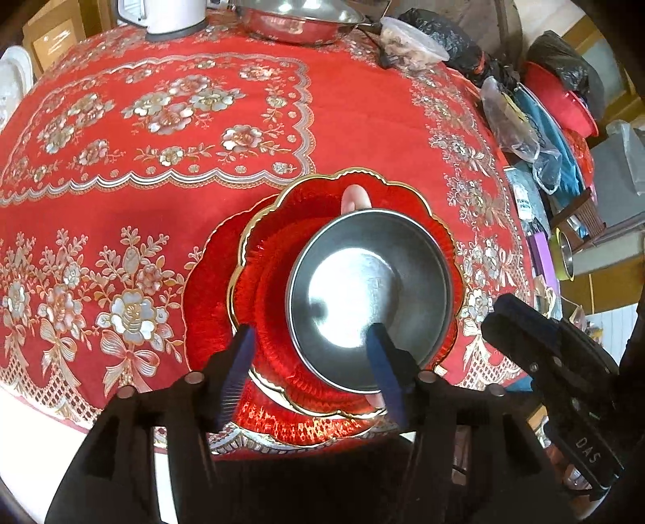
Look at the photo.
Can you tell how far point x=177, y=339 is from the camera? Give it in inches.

7.5in

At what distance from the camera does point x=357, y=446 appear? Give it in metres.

0.208m

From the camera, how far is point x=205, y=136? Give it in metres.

0.240m

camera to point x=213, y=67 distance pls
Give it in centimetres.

27.0cm

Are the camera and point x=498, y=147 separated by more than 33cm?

yes

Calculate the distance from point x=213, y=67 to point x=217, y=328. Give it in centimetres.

37.4cm

